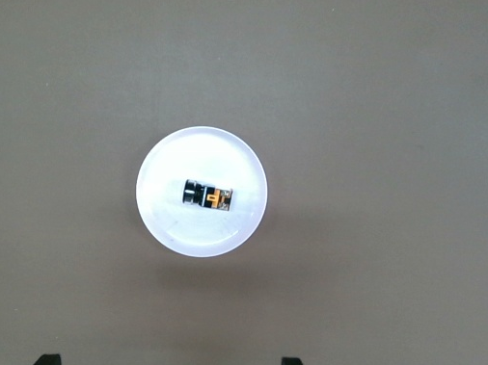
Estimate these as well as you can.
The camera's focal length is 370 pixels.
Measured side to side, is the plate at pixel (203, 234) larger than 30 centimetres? no
